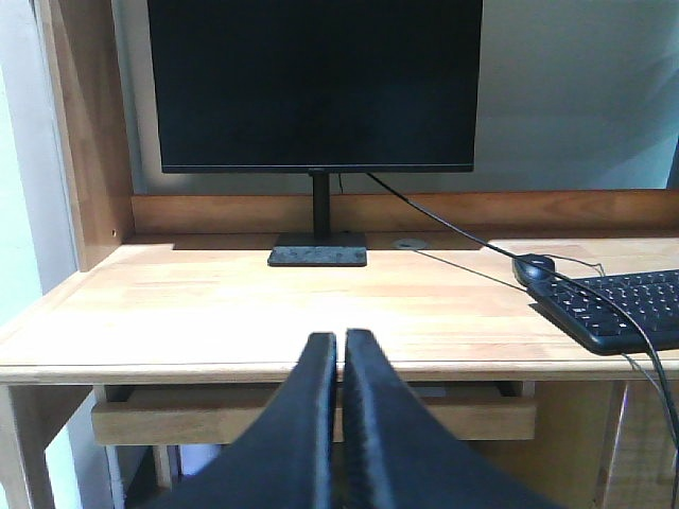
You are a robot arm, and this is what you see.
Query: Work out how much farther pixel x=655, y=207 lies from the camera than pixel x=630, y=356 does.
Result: 510 mm
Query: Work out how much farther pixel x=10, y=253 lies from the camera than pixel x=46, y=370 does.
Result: 260 mm
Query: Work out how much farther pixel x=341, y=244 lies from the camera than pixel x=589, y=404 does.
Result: 343 mm
